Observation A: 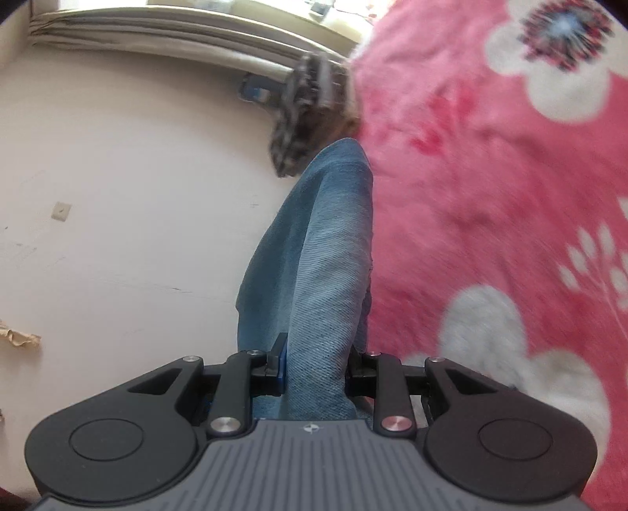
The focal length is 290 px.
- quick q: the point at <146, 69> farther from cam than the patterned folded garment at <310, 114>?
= yes
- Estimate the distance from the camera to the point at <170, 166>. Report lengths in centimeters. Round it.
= 125
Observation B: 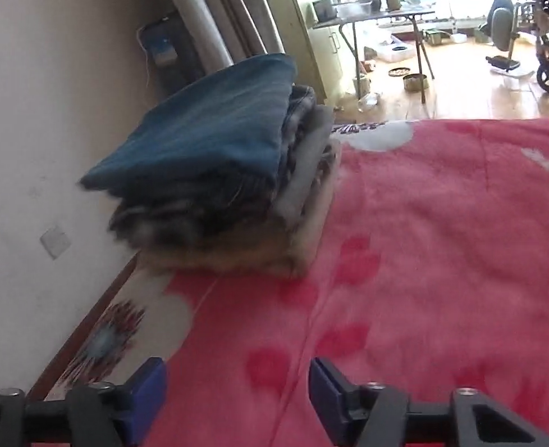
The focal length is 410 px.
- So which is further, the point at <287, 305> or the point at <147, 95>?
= point at <147, 95>
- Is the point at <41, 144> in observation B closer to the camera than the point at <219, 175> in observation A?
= yes
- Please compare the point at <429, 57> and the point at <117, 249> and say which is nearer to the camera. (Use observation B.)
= point at <117, 249>
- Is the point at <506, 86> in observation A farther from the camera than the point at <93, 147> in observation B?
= no
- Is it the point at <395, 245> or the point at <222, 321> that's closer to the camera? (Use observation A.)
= point at <395, 245>
